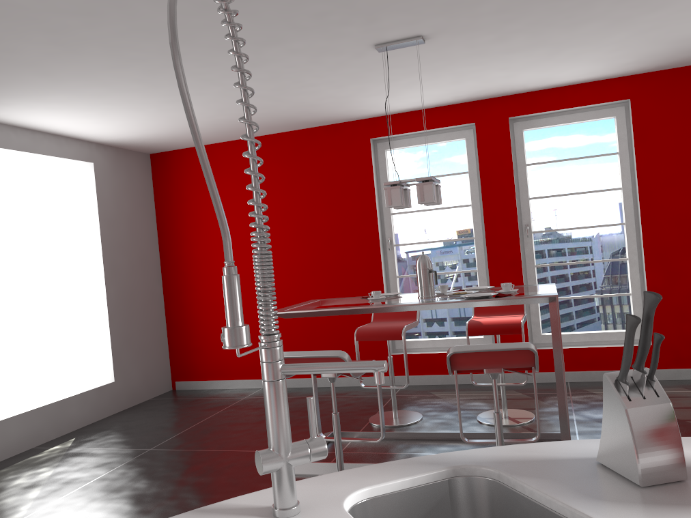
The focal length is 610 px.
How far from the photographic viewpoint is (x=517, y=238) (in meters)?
5.46

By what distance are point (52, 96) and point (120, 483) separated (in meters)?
2.66

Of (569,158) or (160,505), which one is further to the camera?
(569,158)

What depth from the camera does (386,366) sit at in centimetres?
99

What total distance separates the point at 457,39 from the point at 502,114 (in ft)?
5.84

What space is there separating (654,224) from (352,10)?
3.36 metres

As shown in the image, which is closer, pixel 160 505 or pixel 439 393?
pixel 160 505

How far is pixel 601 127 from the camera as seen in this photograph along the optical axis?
5.32m

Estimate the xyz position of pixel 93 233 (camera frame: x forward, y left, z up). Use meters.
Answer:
(5.81, 2.41, 0.24)

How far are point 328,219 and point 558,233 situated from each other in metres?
2.17

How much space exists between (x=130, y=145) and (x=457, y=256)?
3.44 m

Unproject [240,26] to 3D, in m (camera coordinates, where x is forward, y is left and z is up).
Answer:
(1.01, 0.17, 0.39)

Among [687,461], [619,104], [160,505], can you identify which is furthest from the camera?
[619,104]

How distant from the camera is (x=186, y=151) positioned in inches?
256

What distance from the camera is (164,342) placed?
21.7ft

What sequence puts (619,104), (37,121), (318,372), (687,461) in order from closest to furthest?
(318,372) → (687,461) → (37,121) → (619,104)

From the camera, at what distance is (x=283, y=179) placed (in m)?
6.15

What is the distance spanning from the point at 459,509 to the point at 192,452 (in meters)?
3.52

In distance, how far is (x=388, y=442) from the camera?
4151 mm

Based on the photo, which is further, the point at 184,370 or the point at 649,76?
the point at 184,370

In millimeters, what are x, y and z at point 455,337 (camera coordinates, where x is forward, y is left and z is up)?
(5796, -1049, -752)

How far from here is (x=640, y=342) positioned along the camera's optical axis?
104 cm

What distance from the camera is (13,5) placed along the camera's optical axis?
2800 mm
